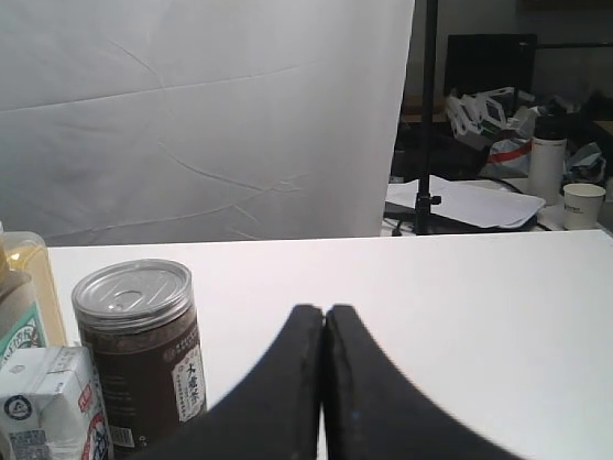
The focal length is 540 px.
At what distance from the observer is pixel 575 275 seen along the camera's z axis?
1.970 ft

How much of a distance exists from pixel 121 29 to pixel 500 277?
753 mm

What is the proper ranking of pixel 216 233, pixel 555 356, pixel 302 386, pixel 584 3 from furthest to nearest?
pixel 584 3
pixel 216 233
pixel 555 356
pixel 302 386

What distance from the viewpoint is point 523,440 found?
384 mm

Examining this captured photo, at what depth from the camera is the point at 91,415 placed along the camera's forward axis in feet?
1.102

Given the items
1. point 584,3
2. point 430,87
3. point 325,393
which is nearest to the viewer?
point 325,393

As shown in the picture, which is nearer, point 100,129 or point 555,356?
point 555,356

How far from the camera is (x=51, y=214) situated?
109.5 centimetres

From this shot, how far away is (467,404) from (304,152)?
69.3 centimetres

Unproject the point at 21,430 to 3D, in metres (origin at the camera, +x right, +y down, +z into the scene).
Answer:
(-0.156, 0.110, 0.305)

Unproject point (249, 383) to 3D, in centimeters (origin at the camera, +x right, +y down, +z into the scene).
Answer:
(-0.9, 2.3, 8.3)

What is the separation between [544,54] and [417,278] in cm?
319.8

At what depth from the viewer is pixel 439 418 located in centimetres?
7.2

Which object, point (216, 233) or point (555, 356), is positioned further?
point (216, 233)

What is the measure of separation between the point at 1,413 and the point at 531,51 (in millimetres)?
3581

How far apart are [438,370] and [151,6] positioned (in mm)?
785

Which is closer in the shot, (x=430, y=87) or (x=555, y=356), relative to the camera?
(x=555, y=356)

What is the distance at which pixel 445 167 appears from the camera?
2987 millimetres

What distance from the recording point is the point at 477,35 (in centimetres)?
327.8

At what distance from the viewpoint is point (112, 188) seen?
1.076 metres

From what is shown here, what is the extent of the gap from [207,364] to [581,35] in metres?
3.526

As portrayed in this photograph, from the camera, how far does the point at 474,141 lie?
3.206 meters

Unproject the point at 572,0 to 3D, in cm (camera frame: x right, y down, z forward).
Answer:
(157.2, -135.5, 318.0)
